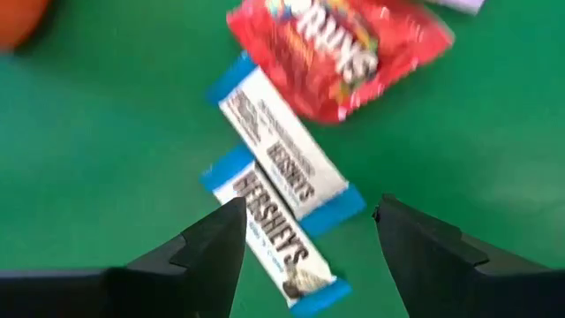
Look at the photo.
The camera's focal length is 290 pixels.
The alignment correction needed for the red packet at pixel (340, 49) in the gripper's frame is 1.2cm right and 5.7cm up.
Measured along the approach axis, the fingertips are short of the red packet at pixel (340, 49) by 3.8cm.
